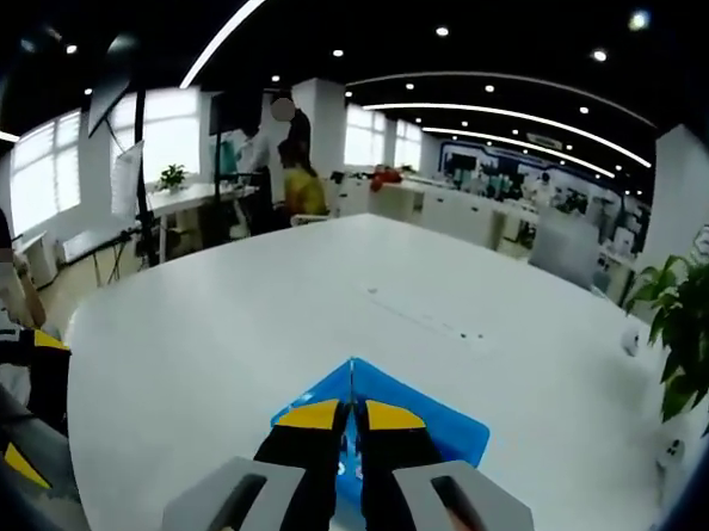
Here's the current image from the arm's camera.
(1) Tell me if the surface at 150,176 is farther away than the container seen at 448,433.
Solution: Yes
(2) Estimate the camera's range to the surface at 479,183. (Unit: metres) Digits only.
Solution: 4.63
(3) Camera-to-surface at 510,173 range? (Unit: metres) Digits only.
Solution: 4.25
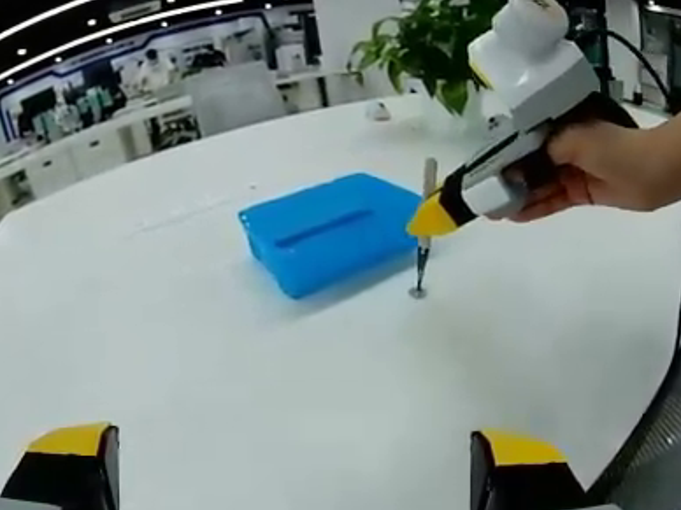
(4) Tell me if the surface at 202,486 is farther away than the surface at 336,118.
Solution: No
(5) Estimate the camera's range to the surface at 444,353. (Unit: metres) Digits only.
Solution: 0.27
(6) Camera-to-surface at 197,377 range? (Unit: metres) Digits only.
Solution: 0.27
